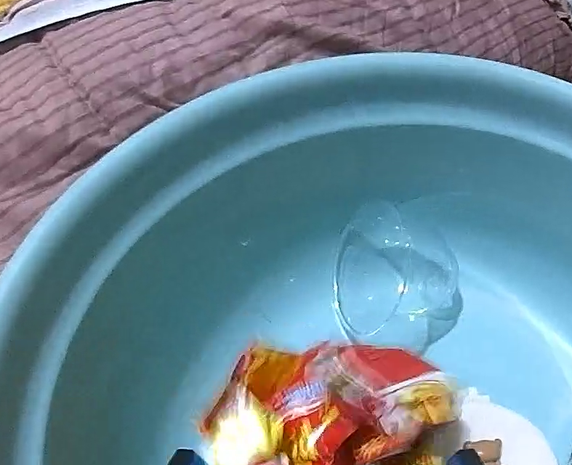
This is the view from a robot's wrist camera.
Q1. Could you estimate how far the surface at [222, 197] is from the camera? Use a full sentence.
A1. By my estimate, the surface at [222, 197] is 17.0 cm from the camera.

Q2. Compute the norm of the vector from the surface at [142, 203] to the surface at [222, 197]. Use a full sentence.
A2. As the crow flies, the surface at [142, 203] to the surface at [222, 197] is 3.2 cm.

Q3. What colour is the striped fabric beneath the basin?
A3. The fabric is a dusty pinkish-purple with darker stripes.

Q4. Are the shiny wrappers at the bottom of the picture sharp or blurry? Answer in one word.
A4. Blurry

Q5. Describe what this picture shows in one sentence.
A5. A round plastic basin on a striped cloth holds a clear, see-through cup and some shiny, colourful wrappers.

